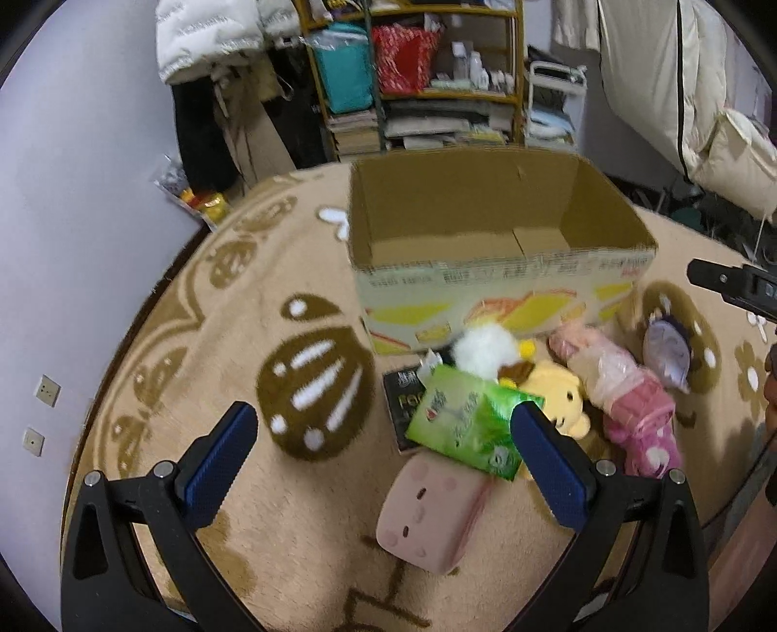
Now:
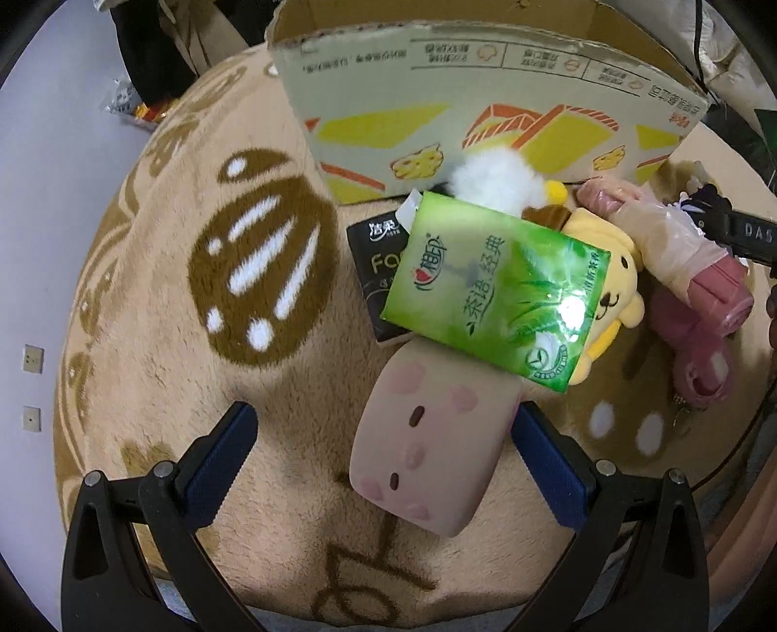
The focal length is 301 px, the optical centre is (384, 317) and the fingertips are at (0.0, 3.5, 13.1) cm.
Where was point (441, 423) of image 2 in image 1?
[435, 497]
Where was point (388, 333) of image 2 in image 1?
[407, 446]
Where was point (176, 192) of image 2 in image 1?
[242, 312]
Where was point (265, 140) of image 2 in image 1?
[320, 289]
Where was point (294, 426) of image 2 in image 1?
[333, 503]
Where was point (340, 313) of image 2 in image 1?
[374, 430]
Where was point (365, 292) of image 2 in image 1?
[393, 419]
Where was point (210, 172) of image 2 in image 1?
[274, 304]
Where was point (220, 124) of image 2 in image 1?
[280, 260]
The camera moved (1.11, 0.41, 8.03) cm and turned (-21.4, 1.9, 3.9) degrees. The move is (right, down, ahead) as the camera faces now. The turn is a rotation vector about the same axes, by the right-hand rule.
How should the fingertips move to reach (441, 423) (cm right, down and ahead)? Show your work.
Same point in image 1: (435, 497)
Lens distortion: too large to triangulate
Depth by eye ≈ 9.0 cm
Right of the camera ≈ 1.8 cm
Down from the camera ≈ 3.4 cm
From the fingertips = (right, down, depth) − fingertips = (1.8, 3.4, 9.0) − (0.0, 3.5, 13.1) = (1.8, -0.1, -4.1) cm
Is that point where the fingertips would close? maybe
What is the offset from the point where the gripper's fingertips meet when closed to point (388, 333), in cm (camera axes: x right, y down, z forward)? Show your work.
Same point in image 1: (407, 446)
Lens distortion: too large to triangulate
Depth by eye ≈ 13.7 cm
Right of the camera = (x − centre x) × depth ÷ focal length = (388 − 384) × 13.7 ÷ 301 = 0.2 cm
Down from the camera = (y − centre y) × depth ÷ focal length = (333 − 317) × 13.7 ÷ 301 = 0.7 cm
From the fingertips = (right, down, depth) − fingertips = (0.2, 0.7, 13.7) − (0.0, 3.5, 13.1) = (0.2, -2.8, 0.6) cm
Is that point where the fingertips would close? no
